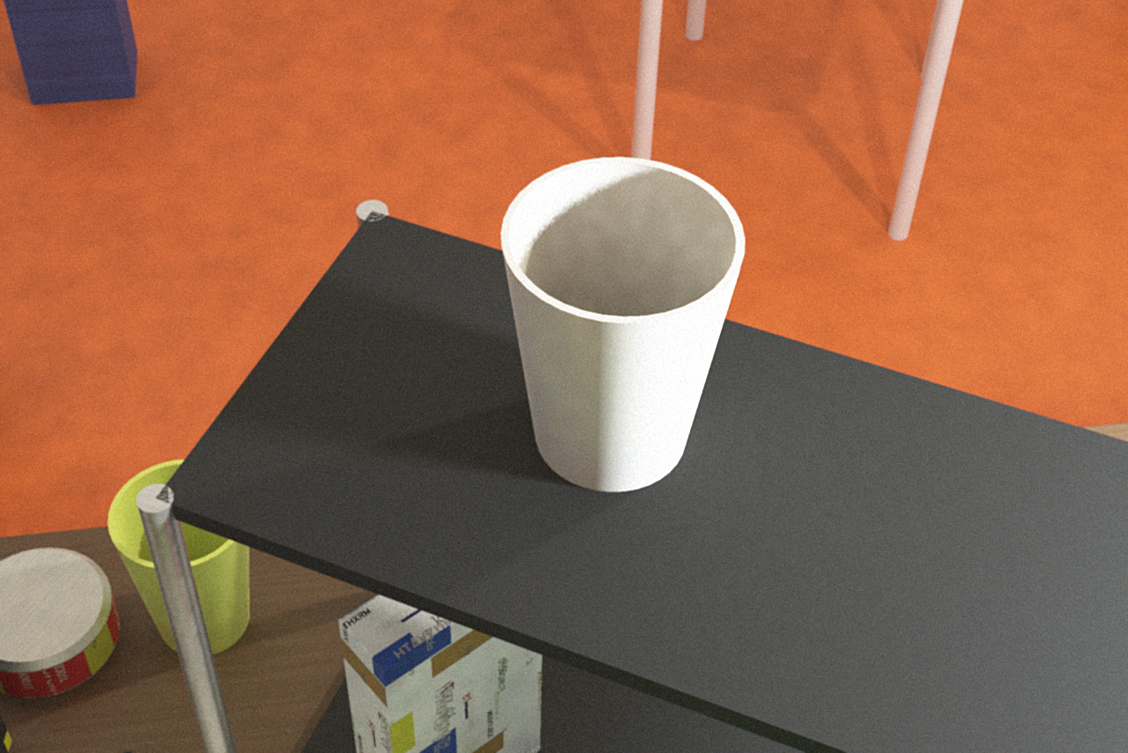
| range the cup located at column 618, row 264 to the surface at column 1120, row 160 | 2.01 m |
| distance from camera to the surface at column 1120, row 160 | 2.47 m |
| the box located at column 436, row 684 z distance from camera | 0.78 m |
| the cup located at column 618, row 264 camera distance | 0.65 m |
| the box located at column 436, row 684 ↔ the surface at column 1115, row 156 distance | 1.98 m |
| distance camera to the surface at column 923, row 125 | 2.19 m |
| camera-nearest of the surface at column 1003, row 165 and the surface at column 222, row 379 | the surface at column 222, row 379 |
